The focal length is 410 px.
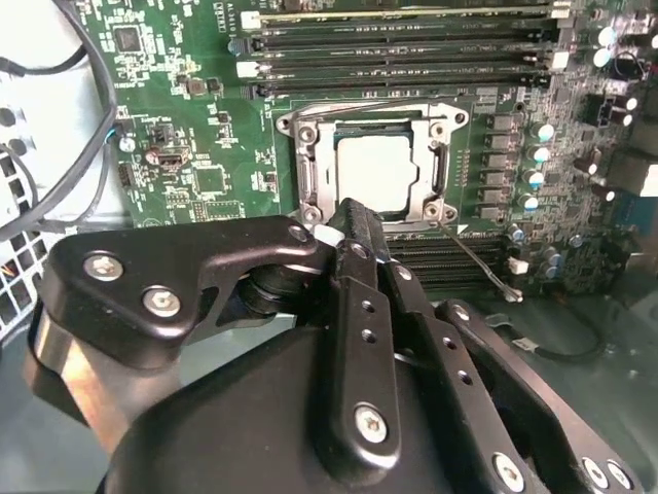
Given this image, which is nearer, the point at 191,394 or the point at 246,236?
the point at 191,394

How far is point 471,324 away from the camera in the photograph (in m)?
0.113

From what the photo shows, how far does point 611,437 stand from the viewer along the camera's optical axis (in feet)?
0.608

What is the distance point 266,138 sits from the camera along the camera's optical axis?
22.6 centimetres

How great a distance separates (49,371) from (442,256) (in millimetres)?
225

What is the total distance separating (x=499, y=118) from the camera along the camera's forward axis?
21.6 centimetres

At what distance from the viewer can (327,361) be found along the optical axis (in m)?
0.077

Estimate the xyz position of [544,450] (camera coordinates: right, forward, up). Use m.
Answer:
(0.047, 0.087, -0.044)

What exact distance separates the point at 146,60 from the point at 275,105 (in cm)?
6.9

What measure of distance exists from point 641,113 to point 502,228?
93mm

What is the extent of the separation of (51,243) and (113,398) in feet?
0.821

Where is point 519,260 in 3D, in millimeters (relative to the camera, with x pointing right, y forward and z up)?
(116, 245, -10)

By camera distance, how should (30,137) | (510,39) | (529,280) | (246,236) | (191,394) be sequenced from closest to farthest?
(191,394)
(246,236)
(510,39)
(30,137)
(529,280)

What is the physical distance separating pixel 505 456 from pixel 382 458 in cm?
2.4

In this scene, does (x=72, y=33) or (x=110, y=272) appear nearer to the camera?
(x=110, y=272)

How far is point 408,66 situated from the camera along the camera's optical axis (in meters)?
0.208

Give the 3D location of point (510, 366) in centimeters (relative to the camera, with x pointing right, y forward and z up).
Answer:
(4.6, 10.2, -3.1)

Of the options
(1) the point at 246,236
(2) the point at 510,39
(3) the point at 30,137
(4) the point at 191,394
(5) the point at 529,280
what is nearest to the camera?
(4) the point at 191,394

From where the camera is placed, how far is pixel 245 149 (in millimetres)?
229

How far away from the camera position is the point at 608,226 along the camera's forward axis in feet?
0.830

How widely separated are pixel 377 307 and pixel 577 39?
0.655 feet

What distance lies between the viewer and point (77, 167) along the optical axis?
0.184 m
